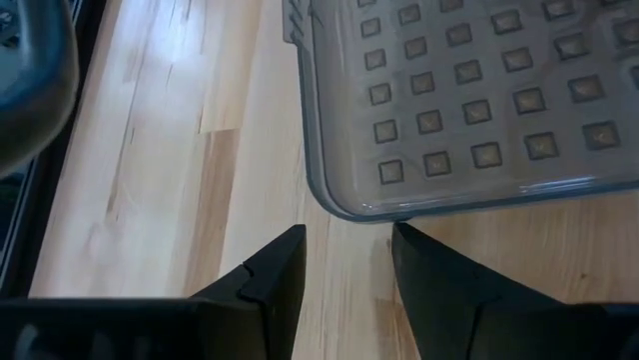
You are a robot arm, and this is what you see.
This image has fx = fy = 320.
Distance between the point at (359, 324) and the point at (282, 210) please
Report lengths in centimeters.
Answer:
The point at (359, 324) and the point at (282, 210) are 6.7cm apart.
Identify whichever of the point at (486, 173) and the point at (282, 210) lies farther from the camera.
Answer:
Seen from the camera, of the point at (486, 173) and the point at (282, 210) the further one is the point at (282, 210).
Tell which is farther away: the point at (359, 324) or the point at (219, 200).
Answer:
Out of the point at (359, 324) and the point at (219, 200), the one further from the camera is the point at (219, 200).
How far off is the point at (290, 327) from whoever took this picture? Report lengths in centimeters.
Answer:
The distance from the camera to the point at (290, 327) is 8.0cm.
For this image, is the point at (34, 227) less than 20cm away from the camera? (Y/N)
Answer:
N
